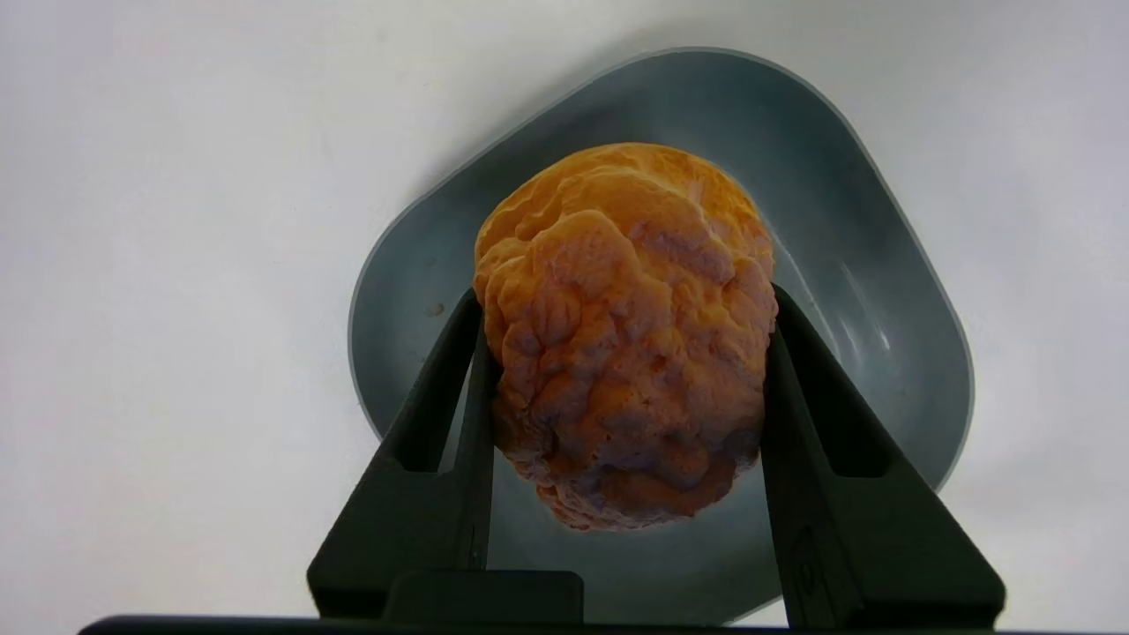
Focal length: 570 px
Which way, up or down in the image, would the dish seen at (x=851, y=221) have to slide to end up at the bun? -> down
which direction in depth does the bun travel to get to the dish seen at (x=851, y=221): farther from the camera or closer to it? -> farther
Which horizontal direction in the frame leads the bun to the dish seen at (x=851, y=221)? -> right
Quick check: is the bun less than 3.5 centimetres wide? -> no
